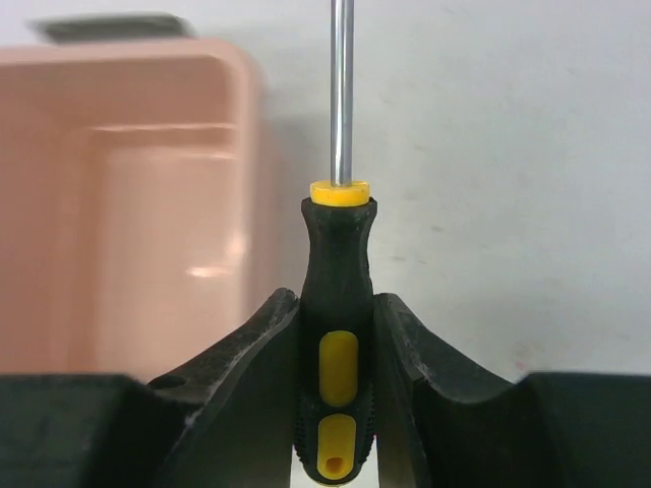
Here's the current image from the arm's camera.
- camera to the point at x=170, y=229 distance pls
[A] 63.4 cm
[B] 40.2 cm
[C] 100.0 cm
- B
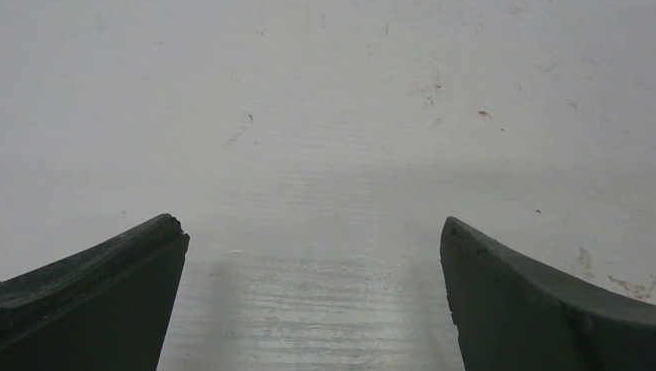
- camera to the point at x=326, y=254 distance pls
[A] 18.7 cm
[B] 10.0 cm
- A
